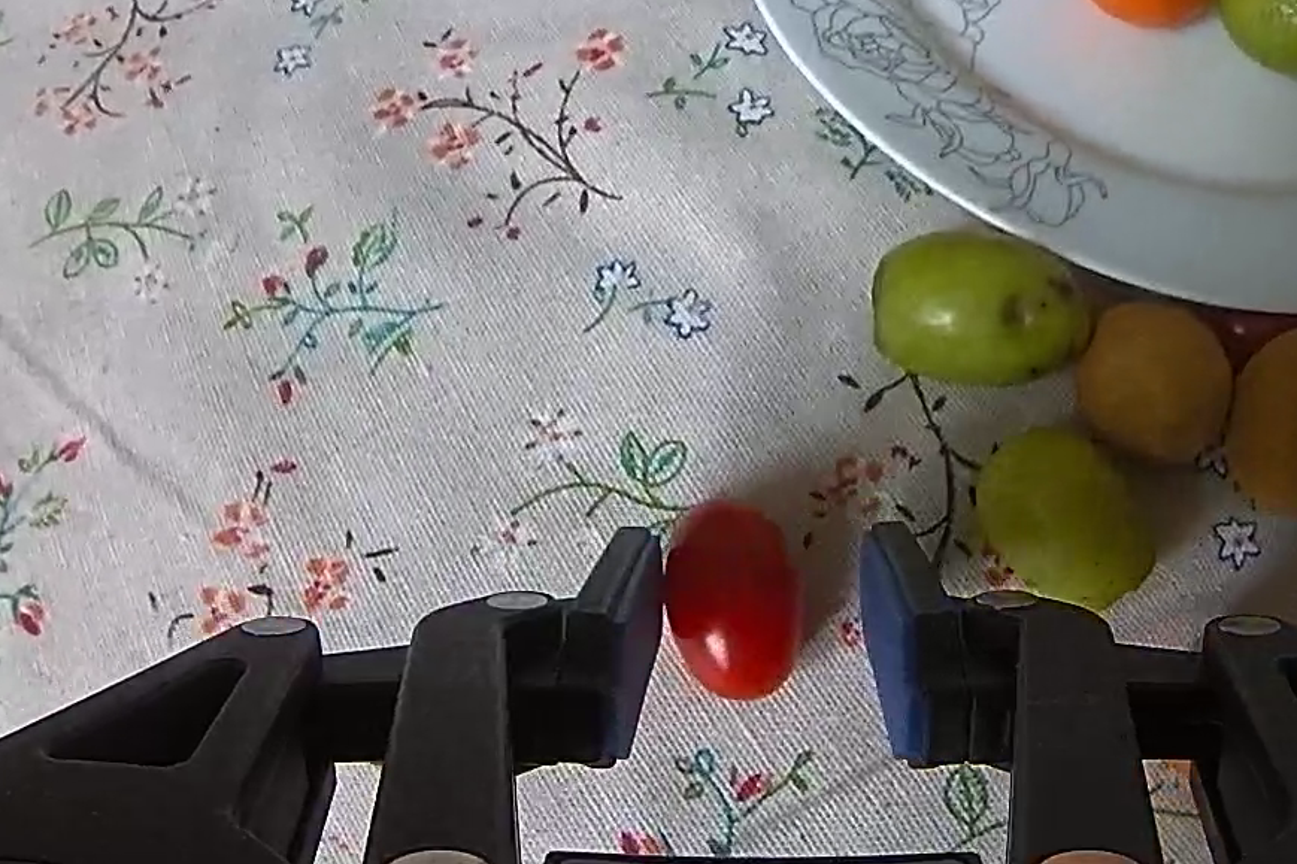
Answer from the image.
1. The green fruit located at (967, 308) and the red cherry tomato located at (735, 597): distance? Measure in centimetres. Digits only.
5.9
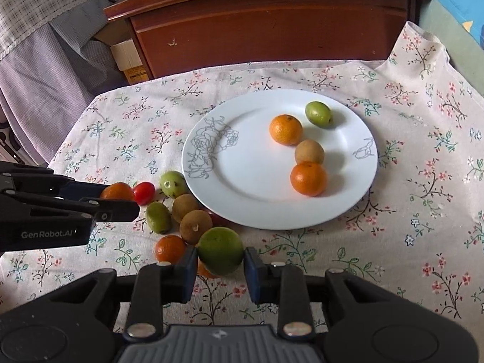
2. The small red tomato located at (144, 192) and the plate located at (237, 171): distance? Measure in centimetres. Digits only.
9.9
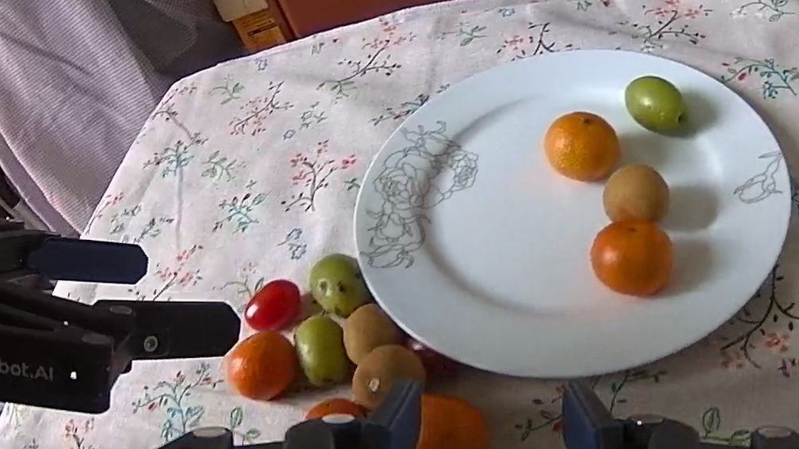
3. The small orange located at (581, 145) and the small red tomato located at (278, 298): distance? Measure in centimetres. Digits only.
16.0
